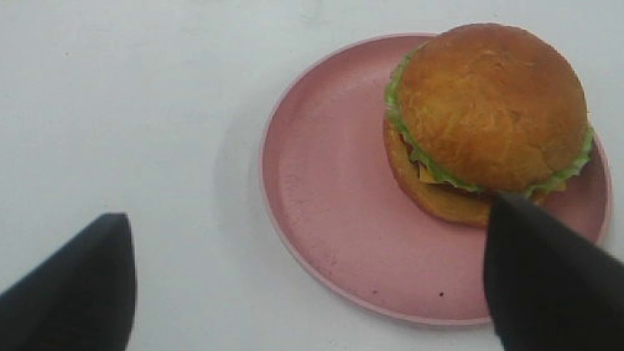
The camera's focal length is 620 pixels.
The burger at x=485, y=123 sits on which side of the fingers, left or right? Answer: right
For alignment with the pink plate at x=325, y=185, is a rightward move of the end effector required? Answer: yes
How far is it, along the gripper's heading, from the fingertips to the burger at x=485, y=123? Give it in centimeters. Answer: 19 cm
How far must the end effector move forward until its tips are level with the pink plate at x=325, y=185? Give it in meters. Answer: 0.26 m
